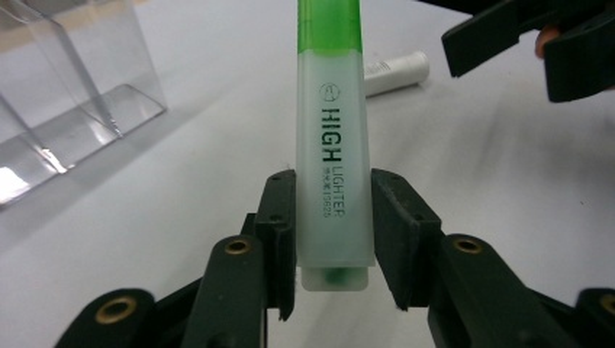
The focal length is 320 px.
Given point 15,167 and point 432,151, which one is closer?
point 15,167

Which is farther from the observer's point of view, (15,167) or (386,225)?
(15,167)

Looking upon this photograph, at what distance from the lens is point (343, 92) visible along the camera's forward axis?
0.302 feet

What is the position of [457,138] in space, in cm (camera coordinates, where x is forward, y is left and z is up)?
(23.9, -11.4, 2.7)

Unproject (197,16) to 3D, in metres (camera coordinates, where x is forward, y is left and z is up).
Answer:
(0.357, 0.125, 0.180)

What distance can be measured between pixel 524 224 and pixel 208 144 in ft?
0.698

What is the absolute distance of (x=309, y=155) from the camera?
89mm

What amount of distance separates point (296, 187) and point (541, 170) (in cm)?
21.3

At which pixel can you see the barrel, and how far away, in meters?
(334, 145), 0.089 meters

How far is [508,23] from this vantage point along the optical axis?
16.2cm

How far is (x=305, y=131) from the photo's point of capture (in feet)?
0.299

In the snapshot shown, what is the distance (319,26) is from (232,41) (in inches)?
10.17

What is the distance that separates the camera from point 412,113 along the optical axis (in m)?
0.256

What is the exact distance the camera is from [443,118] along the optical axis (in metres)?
0.254

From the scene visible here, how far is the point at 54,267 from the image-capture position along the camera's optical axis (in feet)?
0.530

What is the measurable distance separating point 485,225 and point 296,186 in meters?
0.150

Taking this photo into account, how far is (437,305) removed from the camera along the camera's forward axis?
0.071 m

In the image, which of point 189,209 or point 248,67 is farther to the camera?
point 248,67
